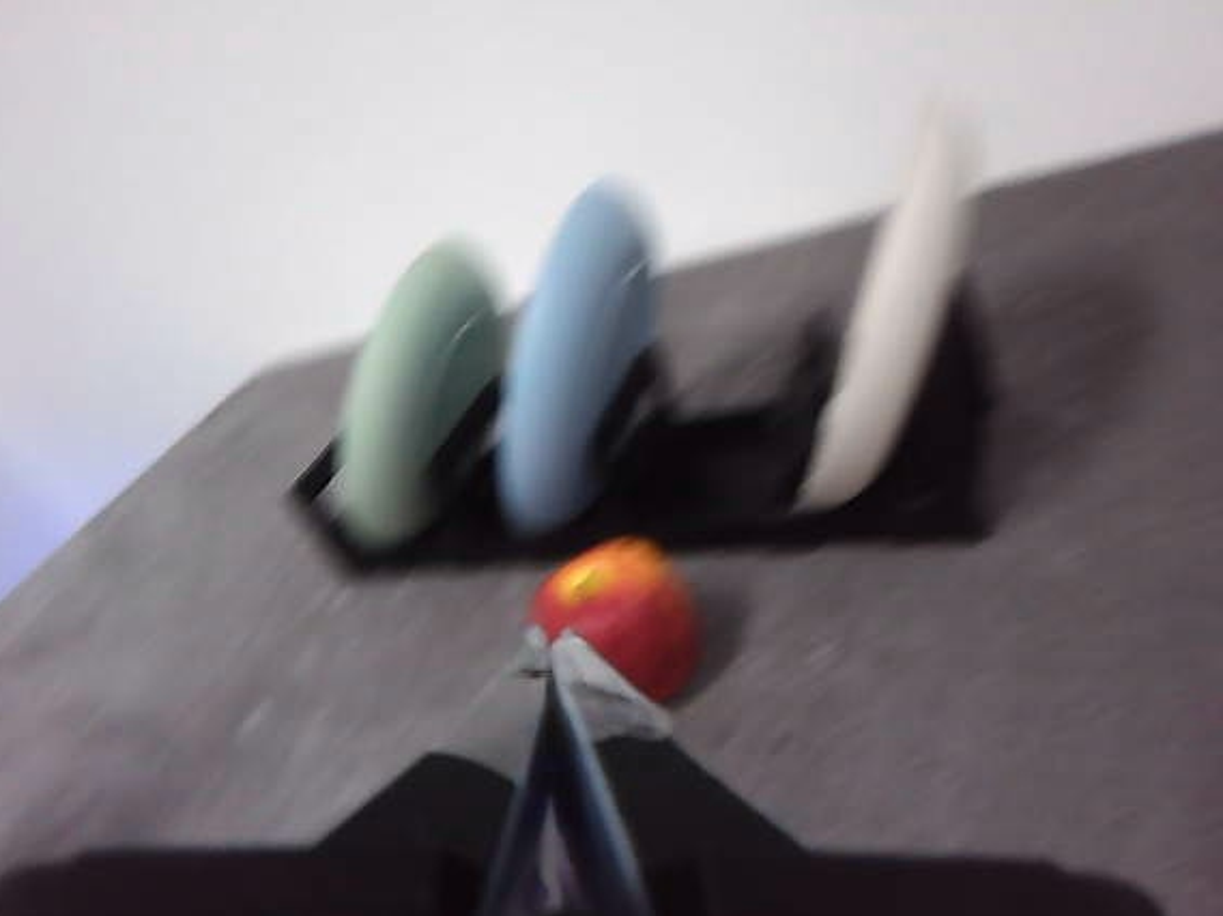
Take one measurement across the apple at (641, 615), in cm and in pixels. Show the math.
Real size ≈ 7.2 cm
Endpoints: (557, 570), (699, 646)
Size in the image = √((699 - 557)² + (646 - 570)²) = 161 px
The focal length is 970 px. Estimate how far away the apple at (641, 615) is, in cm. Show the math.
Distance = focal length · real size / size in the image = 970 · 7.2 / 161 = 43.4 cm
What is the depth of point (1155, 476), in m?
0.427
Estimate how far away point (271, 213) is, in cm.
99.8
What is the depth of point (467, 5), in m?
0.792
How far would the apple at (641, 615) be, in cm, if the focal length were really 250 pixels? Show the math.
Distance = focal length · real size / size in the image = 250 · 7.2 / 161 = 11.2 cm
